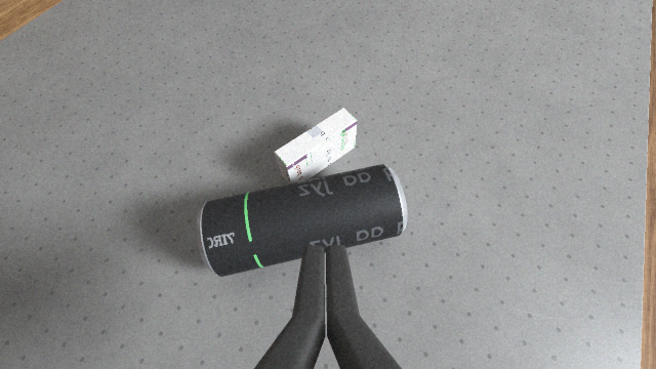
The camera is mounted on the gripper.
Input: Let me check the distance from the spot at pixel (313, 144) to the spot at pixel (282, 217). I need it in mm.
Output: 68
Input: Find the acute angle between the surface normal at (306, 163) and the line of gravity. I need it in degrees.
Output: 90
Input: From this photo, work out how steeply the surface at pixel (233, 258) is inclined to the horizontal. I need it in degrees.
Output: 56
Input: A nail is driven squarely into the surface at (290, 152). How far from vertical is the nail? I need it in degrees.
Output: 0
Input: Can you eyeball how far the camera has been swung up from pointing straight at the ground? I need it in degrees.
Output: 27
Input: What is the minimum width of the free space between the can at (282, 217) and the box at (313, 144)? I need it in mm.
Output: 11
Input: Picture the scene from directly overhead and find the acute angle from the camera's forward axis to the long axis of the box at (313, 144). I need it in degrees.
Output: 55
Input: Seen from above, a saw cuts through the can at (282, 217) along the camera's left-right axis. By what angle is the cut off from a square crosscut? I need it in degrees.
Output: 80
